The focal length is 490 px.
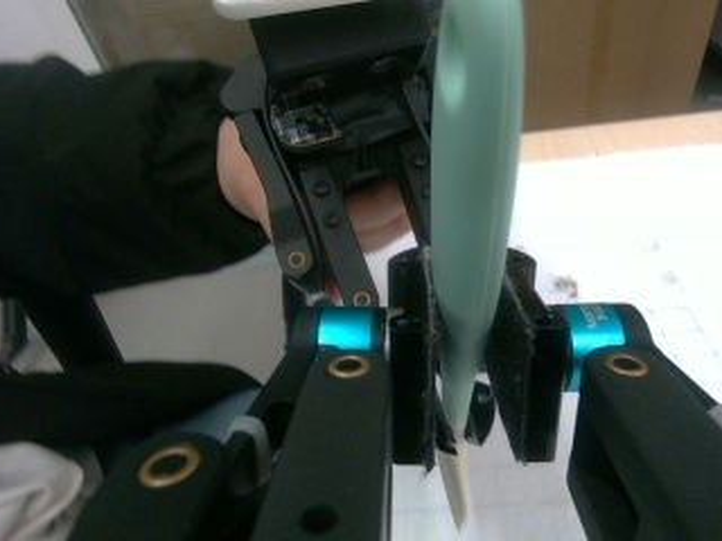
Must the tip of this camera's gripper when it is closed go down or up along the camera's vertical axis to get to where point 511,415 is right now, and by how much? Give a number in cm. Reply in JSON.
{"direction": "down", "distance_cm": 1.9}

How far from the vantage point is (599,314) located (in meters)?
0.08

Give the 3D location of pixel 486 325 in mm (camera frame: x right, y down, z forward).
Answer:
(22, 10, 85)

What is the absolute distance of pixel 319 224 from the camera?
15.2 centimetres

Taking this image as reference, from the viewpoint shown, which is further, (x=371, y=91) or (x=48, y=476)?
(x=48, y=476)

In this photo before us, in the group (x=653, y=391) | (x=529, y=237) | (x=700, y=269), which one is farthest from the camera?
(x=529, y=237)

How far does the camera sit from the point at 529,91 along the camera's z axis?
1.70 m

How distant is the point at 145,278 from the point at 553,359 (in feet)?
1.06

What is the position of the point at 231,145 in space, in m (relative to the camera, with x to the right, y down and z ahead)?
(-0.066, -0.065, 0.259)

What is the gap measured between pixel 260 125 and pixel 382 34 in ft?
0.16

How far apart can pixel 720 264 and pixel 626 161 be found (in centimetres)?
15.6

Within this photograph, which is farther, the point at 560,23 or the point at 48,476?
the point at 560,23

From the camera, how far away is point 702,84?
186.4 cm

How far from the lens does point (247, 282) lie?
4.863 feet

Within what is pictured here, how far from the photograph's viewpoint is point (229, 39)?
7.930ft

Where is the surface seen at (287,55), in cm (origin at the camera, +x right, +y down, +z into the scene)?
(-1.9, -5.8, 13.3)

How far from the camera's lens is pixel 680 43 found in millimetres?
1538

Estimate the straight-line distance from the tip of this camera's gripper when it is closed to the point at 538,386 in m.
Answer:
0.04

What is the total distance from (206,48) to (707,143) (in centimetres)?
247.1

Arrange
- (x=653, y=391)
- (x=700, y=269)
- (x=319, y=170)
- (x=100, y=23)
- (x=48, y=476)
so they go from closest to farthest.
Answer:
(x=653, y=391) < (x=319, y=170) < (x=48, y=476) < (x=700, y=269) < (x=100, y=23)

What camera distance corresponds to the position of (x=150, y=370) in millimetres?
419

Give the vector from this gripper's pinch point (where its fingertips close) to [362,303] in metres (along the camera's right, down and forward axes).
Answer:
(-0.019, 0.004, 0.037)

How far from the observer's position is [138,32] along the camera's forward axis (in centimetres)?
242.9

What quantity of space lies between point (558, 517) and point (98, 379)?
30.0cm

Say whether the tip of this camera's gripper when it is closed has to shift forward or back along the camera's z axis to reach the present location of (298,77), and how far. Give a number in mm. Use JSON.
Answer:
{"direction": "forward", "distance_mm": 27}

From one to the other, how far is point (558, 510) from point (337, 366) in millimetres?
216

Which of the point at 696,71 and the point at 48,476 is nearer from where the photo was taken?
the point at 48,476
